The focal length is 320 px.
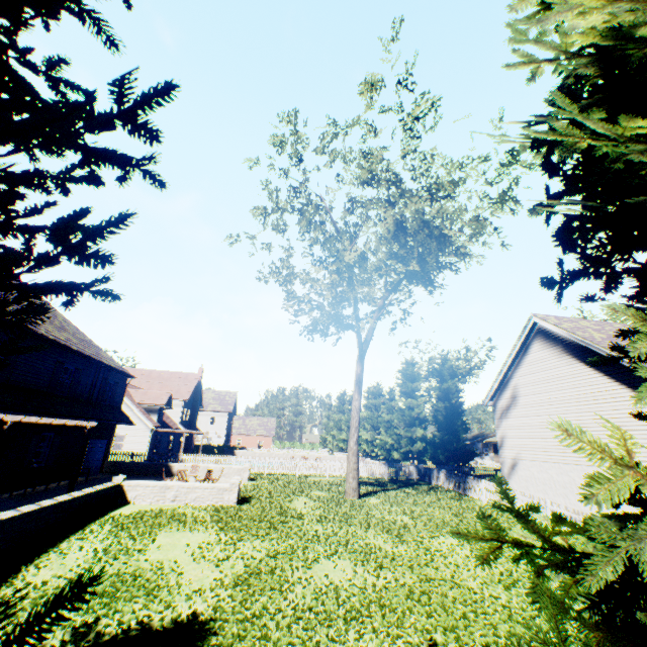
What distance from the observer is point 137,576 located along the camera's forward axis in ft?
25.6

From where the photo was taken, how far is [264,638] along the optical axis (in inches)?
240

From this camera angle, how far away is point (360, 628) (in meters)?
6.54

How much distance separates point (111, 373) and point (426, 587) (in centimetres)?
2280

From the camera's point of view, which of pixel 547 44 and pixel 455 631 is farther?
pixel 455 631

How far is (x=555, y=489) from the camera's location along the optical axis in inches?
644

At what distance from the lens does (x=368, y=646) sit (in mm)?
6137

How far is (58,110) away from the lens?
48.6 inches

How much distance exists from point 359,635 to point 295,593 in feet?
5.90

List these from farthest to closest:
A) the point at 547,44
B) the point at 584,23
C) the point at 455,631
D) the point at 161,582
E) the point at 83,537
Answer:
the point at 83,537
the point at 161,582
the point at 455,631
the point at 584,23
the point at 547,44

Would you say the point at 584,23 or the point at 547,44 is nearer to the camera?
the point at 547,44

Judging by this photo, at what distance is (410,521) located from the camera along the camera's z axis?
13742 mm

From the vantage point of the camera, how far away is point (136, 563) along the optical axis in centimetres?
853

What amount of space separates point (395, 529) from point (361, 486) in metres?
12.1

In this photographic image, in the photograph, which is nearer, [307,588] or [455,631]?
[455,631]

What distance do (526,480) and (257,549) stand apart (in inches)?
633

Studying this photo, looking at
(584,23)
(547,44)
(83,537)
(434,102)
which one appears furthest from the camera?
(434,102)

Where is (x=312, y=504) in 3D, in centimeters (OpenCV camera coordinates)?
(-51, 879, 1566)

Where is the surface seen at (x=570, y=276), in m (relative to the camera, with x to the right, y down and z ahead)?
(1.92, -0.37, 2.52)

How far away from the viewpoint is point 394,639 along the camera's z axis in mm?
6285

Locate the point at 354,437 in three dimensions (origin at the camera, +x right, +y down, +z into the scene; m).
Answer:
(1.83, 6.74, 19.17)

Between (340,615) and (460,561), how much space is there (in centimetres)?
477

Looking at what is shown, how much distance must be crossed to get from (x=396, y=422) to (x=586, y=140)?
41995 millimetres
